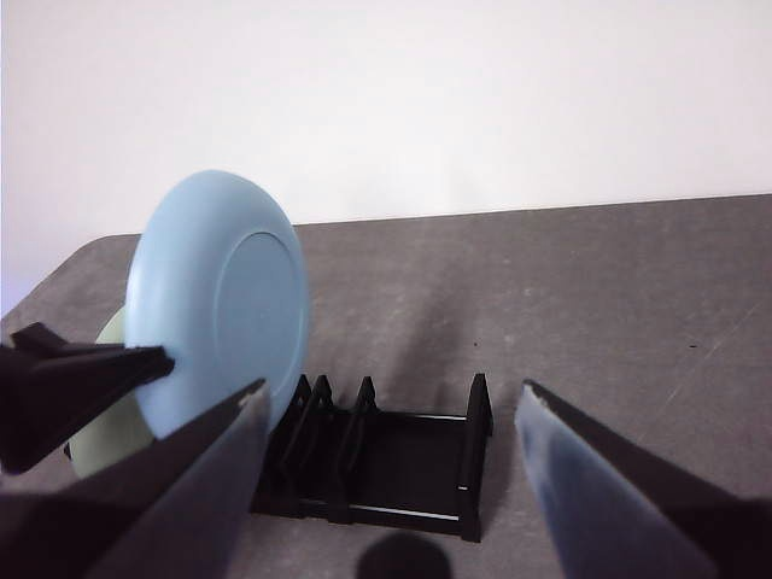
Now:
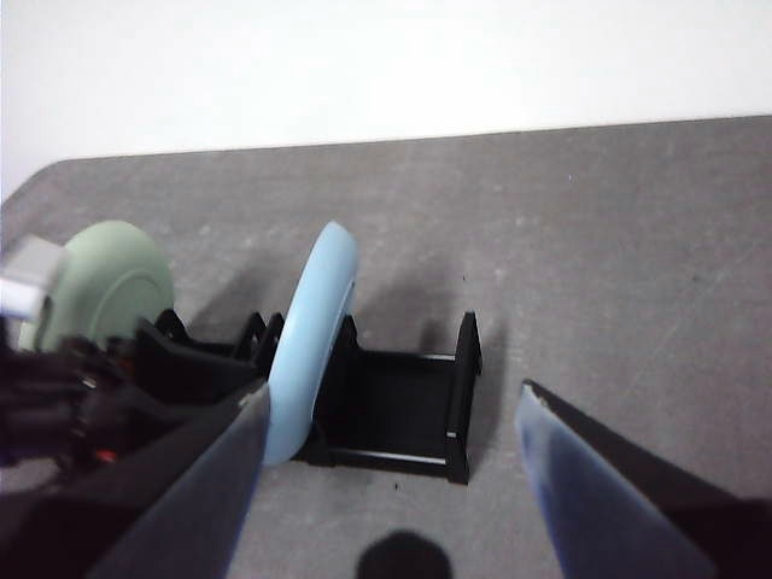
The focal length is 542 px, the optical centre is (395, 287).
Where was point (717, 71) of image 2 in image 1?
[706, 156]
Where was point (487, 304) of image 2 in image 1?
[498, 369]
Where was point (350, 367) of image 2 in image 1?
[369, 426]
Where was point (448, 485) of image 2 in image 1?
[461, 543]
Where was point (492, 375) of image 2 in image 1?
[503, 437]
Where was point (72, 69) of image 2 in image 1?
[122, 156]
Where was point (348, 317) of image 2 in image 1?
[366, 378]
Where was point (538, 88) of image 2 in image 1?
[542, 172]
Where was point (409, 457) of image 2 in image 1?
[423, 514]
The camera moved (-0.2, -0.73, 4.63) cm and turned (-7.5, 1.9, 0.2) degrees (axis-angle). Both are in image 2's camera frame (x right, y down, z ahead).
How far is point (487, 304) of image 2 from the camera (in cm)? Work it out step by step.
Match in image 1: (498, 369)
Lens distortion: small
Without the rotation = (498, 369) rotated by (7.5, -1.9, -0.2) degrees = (479, 297)
Shift in x = 479 − 487 = -8 px, too small to triangulate
Depth ≈ 56.1 cm
